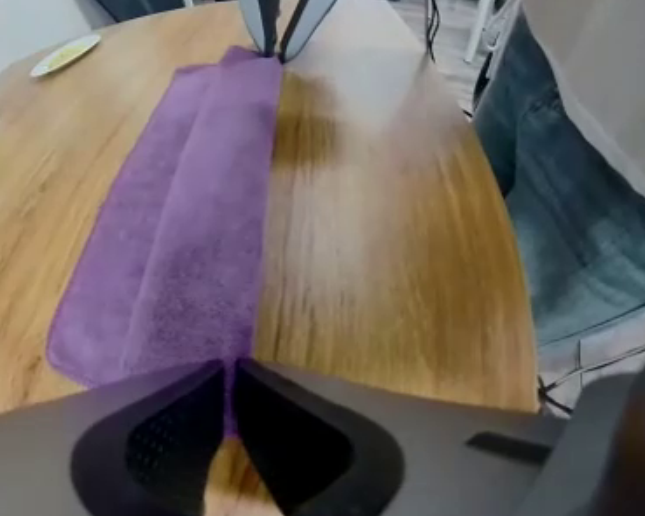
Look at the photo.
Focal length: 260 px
Comparing the spot at pixel [399, 114] with the spot at pixel [91, 282], the nearer to the camera is the spot at pixel [91, 282].
Comparing the spot at pixel [374, 133] with the spot at pixel [173, 149], the nearer to the camera is the spot at pixel [173, 149].
The spot at pixel [270, 382] is at a depth of three inches.
Measured in 3D, the distance from the spot at pixel [270, 382] to the spot at pixel [374, 133] is seven inches.
The range from the camera to the spot at pixel [27, 278] is four inches.
The camera is separated from the spot at pixel [271, 376] by four inches.
Between the spot at pixel [27, 278] and the spot at pixel [271, 376], the distance is seven inches.
Going straight from the spot at pixel [91, 282] to the spot at pixel [173, 149] covers four inches.
